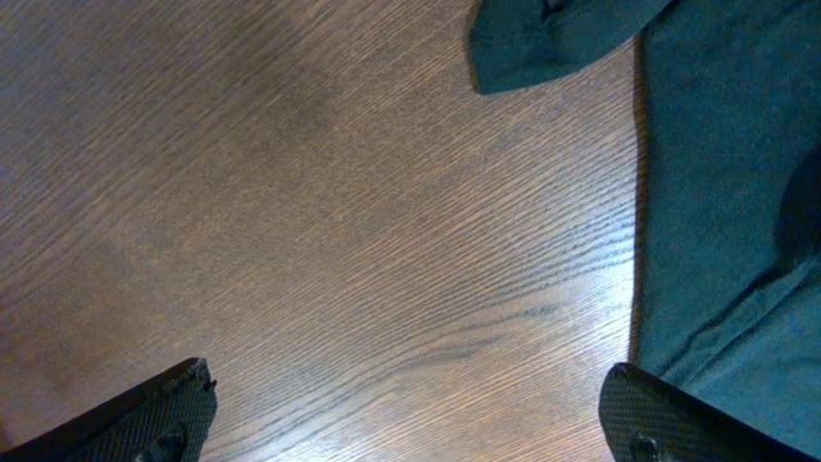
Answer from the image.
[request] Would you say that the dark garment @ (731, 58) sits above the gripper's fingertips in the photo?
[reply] Yes.
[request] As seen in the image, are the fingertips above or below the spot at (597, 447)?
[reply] Above.
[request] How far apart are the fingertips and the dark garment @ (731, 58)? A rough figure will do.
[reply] ~0.20 metres.
